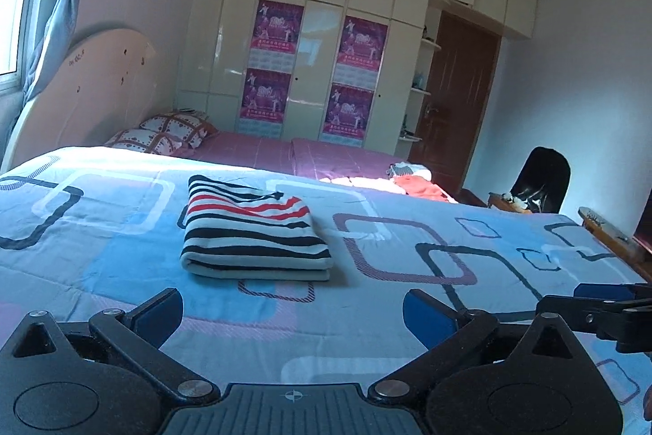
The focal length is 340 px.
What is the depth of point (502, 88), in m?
3.20
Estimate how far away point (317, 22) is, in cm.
259.7
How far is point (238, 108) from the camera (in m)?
2.90
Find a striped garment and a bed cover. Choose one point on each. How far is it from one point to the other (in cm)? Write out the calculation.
Striped garment: pixel (243, 231), depth ≈ 49.9 cm
Bed cover: pixel (75, 233), depth ≈ 47.3 cm
Difference in the image plane ≈ 28.9 cm
Depth difference = 49.9 - 47.3 = 2.6 cm
Straight-line distance = sqrt(difference in the image plane^2 + depth difference^2) = sqrt(28.9^2 + 2.6^2) = 29.0 cm
